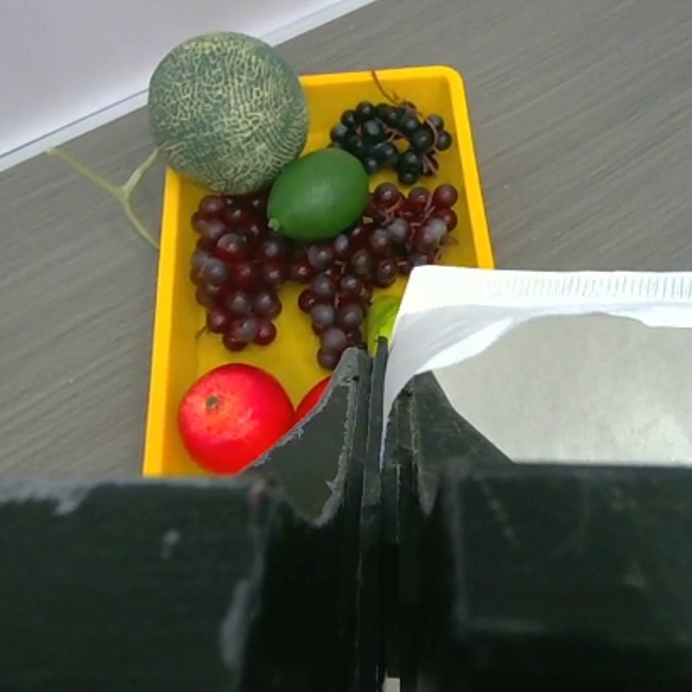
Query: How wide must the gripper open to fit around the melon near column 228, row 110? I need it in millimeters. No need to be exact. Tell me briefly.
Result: About 113 millimetres.
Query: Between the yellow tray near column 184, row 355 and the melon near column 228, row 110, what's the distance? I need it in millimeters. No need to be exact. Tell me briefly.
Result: About 178 millimetres, straight-line.
